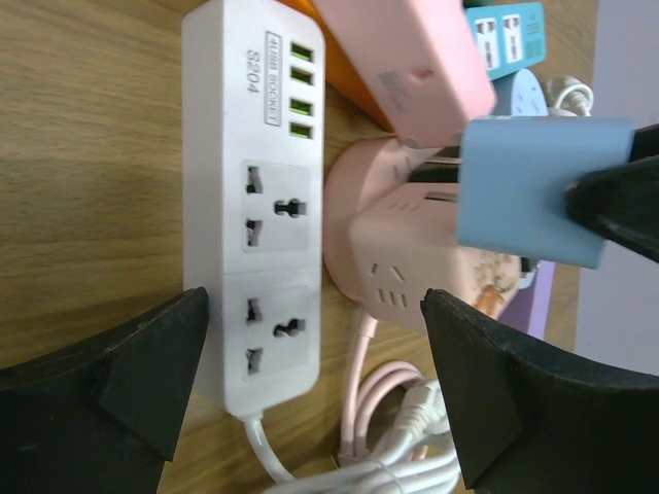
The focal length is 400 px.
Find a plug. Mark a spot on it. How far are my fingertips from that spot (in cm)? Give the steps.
Where the fingertips would meet: at (316, 296), depth: about 14.9 cm
Plug: at (535, 189), depth: about 11.0 cm
Ahead = object depth - fingertip depth = 11.0 - 14.9 = -3.9 cm
Right of the fingertips: about 6.2 cm
Down from the fingertips: about -3.4 cm
Straight-line distance = sqrt(ahead^2 + right^2 + down^2) = sqrt((-3.9)^2 + 6.2^2 + (-3.4)^2) = 8.1 cm
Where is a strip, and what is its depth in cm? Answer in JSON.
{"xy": [263, 154], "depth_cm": 14.8}
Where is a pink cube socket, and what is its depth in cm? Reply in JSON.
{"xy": [412, 258], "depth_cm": 16.7}
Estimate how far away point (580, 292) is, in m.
0.67
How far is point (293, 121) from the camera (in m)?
0.16
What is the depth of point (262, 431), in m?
0.18
